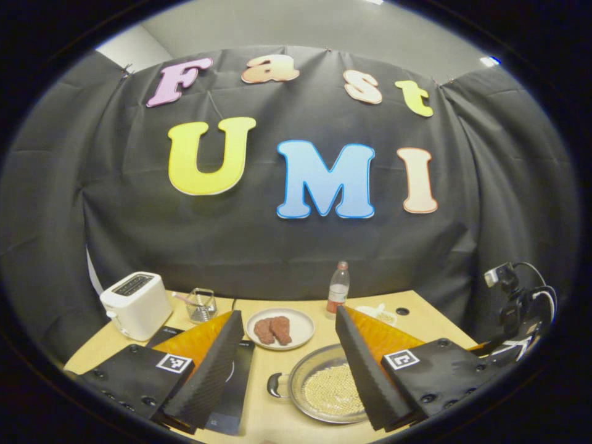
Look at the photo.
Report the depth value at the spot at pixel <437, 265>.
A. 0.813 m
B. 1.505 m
A.
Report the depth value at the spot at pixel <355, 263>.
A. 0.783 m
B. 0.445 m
A.
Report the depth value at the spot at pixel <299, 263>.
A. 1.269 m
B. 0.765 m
B.
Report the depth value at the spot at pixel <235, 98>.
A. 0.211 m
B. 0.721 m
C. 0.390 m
B.
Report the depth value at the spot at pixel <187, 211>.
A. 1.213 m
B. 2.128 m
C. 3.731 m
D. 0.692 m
D.
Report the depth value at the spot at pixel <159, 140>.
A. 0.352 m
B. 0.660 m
B.
